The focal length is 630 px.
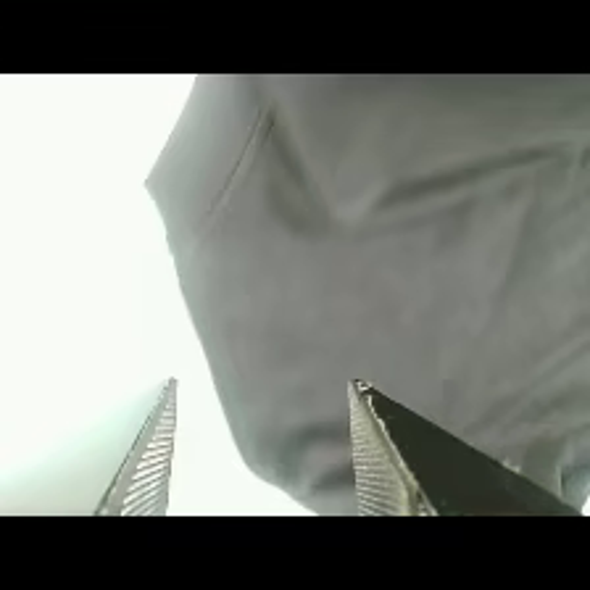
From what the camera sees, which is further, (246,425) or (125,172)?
(246,425)

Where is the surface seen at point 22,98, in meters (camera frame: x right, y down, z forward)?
(-0.075, -0.061, 0.187)

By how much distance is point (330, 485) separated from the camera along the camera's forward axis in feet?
1.144

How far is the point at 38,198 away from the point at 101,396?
96mm

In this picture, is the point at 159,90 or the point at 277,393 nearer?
the point at 159,90

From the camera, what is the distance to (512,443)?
0.369 m

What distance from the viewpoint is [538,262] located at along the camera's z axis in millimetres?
285

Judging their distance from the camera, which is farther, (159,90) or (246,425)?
(246,425)

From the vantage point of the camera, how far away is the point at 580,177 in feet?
0.851

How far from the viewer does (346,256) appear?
0.256 metres

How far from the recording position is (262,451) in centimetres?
31.6

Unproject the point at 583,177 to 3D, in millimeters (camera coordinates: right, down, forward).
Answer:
(127, -52, 260)

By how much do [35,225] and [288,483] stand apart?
19.6 centimetres

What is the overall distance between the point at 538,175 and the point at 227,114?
5.13 inches

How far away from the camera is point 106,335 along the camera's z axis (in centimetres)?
24.9

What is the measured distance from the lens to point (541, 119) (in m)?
0.236

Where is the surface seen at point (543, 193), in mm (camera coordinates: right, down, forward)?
(111, -46, 260)

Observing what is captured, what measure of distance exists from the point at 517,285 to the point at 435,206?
6.9 centimetres

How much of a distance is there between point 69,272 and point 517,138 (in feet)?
0.570

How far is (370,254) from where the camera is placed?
25.8cm

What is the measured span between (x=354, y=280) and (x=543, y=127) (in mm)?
93
